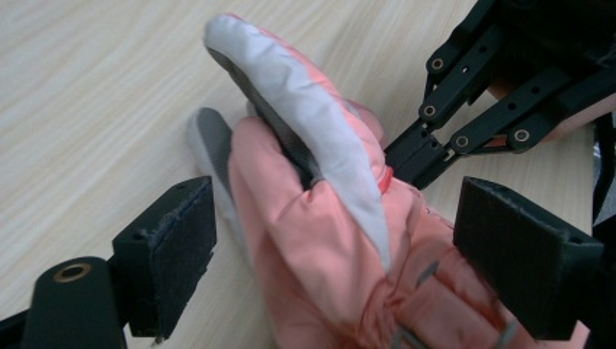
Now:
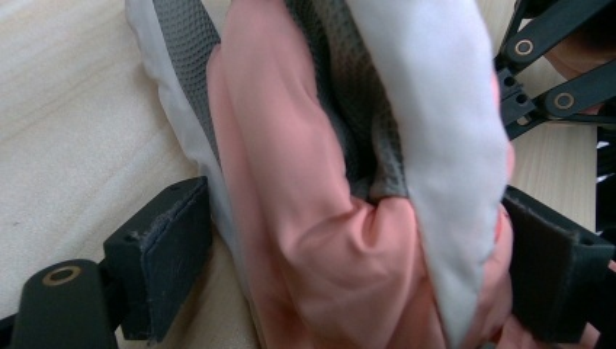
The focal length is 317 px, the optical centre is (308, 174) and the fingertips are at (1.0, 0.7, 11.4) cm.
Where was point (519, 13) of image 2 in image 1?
[428, 85]
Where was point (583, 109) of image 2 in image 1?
[481, 144]
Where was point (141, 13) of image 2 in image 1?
[193, 137]
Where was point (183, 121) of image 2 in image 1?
[221, 196]
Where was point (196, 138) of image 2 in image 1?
[229, 206]
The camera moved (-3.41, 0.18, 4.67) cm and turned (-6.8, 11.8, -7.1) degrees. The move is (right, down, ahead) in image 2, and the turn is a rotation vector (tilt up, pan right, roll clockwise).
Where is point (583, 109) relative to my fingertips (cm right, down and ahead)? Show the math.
Same point in image 1: (481, 144)
Lens distortion: small
Corrected for the turn = (481, 144) rotated by (6.8, -11.8, 7.1) degrees = (410, 126)
Shift in x = 410 - 583 = -173 px
Pixels from centre = 410 - 308 = 102 px
Depth = (focal length · move right - pixels from centre · move ahead) / shift = (317 · (-3.41) - 102 · 4.67) / (-173) = (-1080.97 - 476.34) / (-173) = -1557.31 / (-173) = 9.0 cm
Right of the camera = (x - centre x) · depth / focal length = (583 - 308) · 9.0 / 317 = 7.8 cm
Down from the camera = (y - centre y) · depth / focal length = (109 - 174) · 9.0 / 317 = -1.8 cm
From the fingertips = (right, down, depth) - fingertips = (7.8, -1.8, 9.0) - (1.0, 0.7, 11.4) = (6.8, -2.5, -2.4) cm
Between the fingers? no
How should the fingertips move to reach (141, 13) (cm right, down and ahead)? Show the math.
Same point in image 1: (193, 137)
Lens distortion: small
Corrected for the turn = (193, 137) rotated by (6.8, -11.8, 7.1) degrees = (117, 72)
Shift in y = 72 - 13 = 59 px
Pixels from centre = 72 - 174 = -102 px
Depth = (focal length · move down - pixels from centre · move ahead) / shift = (317 · 0.18 - (-102) · 4.67) / 59 = (57.06 - (-476.34)) / 59 = 533.4 / 59 = 9.0 cm
Right of the camera = (x - centre x) · depth / focal length = (141 - 308) · 9.0 / 317 = -4.7 cm
Down from the camera = (y - centre y) · depth / focal length = (13 - 174) · 9.0 / 317 = -4.6 cm
From the fingertips = (right, down, depth) - fingertips = (-4.7, -4.6, 9.0) - (1.0, 0.7, 11.4) = (-5.7, -5.3, -2.4) cm
Between the fingers? no
